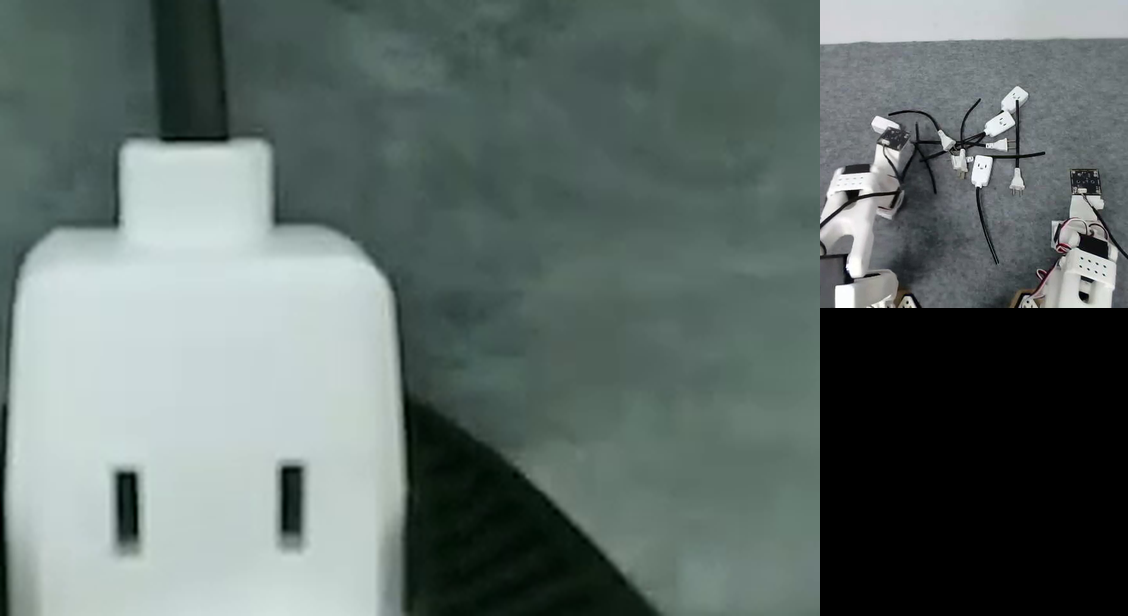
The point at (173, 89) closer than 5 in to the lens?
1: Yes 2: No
1
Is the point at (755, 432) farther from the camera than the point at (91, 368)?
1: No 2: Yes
2
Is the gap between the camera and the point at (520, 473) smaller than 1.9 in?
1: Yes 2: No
2
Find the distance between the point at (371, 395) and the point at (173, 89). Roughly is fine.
1 in
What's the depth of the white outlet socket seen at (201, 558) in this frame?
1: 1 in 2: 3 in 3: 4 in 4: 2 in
3
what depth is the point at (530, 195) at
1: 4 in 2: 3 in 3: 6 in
1
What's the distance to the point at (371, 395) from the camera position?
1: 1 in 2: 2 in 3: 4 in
3
